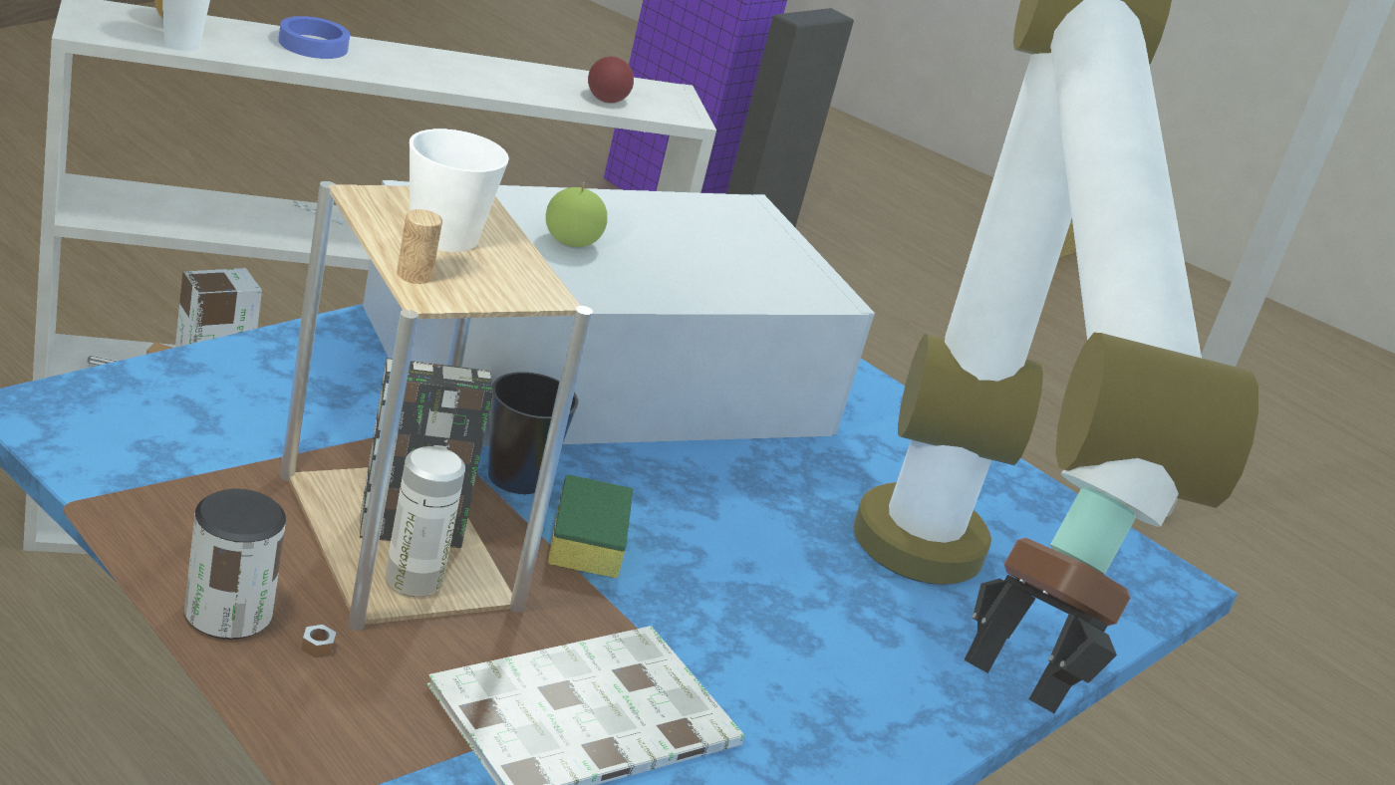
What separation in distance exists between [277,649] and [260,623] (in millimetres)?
26

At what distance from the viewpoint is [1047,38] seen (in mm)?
1649

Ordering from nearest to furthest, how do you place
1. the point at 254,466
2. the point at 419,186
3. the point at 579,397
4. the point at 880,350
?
the point at 419,186 < the point at 254,466 < the point at 579,397 < the point at 880,350

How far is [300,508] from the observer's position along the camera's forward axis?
170.0cm

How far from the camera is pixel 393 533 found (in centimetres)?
159.9

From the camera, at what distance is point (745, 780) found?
4.962 feet

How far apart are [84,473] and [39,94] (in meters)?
2.756

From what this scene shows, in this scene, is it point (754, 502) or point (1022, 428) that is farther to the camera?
point (754, 502)

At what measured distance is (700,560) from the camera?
5.841ft

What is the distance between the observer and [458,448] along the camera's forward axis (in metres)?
1.637

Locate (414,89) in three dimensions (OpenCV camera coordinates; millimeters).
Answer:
(-392, -419, 2465)

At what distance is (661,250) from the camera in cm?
200.1

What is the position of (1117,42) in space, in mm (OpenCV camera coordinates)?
(373, -311, 1584)

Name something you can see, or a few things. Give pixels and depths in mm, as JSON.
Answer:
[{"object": "cup", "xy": [520, 429], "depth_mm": 1758}]

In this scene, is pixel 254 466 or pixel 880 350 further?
pixel 880 350

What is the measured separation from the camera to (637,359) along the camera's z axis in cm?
188.5

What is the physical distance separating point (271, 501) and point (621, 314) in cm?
47.0

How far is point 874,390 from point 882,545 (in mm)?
383
